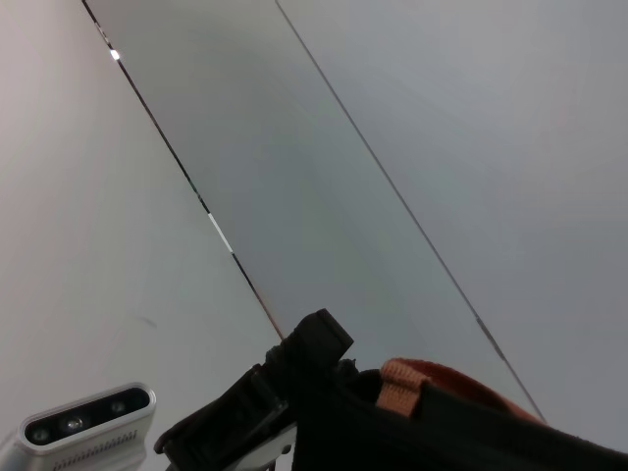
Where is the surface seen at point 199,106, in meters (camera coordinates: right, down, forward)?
(-0.180, -0.194, 0.885)

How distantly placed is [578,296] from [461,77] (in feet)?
0.721

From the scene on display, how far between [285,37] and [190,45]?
0.211m

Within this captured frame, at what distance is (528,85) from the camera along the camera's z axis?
49.1 cm

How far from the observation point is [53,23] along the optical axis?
3.301 ft

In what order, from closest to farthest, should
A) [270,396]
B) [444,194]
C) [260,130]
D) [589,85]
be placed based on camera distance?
1. [270,396]
2. [589,85]
3. [444,194]
4. [260,130]

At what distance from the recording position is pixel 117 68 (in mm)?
1022

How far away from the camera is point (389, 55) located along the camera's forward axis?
58.6cm

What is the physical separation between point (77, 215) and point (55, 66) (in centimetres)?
26.9

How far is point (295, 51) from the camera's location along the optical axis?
68.6cm

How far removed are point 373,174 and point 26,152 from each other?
1.830 ft

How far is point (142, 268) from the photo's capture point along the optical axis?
90.3 centimetres

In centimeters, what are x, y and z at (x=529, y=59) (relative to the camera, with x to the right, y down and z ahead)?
(16.8, -14.3, 48.2)

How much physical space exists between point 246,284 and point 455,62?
54.5 cm

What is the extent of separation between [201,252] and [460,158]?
513 mm

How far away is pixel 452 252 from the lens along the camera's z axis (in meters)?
0.614

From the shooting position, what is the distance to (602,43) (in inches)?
17.19

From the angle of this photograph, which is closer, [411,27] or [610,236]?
[610,236]

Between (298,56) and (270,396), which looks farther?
(298,56)

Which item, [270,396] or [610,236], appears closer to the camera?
[270,396]

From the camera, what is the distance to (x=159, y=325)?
880mm

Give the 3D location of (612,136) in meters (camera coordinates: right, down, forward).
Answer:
(0.221, -0.076, 0.455)

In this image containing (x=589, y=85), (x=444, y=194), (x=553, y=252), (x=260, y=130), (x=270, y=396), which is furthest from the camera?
(x=260, y=130)
